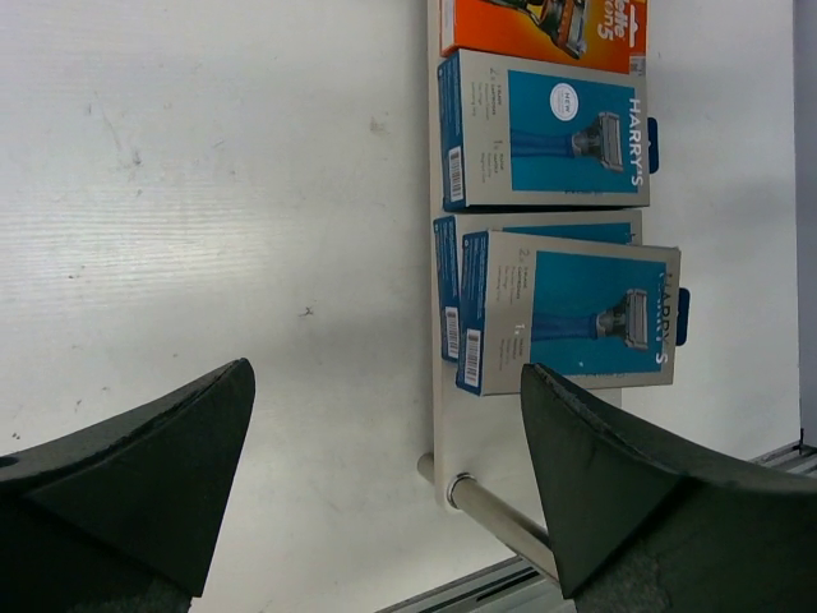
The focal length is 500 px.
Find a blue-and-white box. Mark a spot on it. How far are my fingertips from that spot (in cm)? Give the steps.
Where the fingertips would meet: at (389, 370), depth ≈ 14.9 cm
Blue-and-white box: at (534, 133), depth ≈ 38.5 cm
Forward = object depth − fingertip depth = 38.5 − 14.9 = 23.6 cm
Right of the fingertips ≈ 10.4 cm
Down from the fingertips ≈ -15.5 cm
Distance = √(forward² + right² + down²) = √(23.6² + 10.4² + (-15.5)²) = 30.1 cm
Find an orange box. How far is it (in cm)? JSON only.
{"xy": [600, 35], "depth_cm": 42.0}
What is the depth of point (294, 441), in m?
0.425
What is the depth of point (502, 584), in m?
0.529
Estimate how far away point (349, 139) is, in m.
0.429
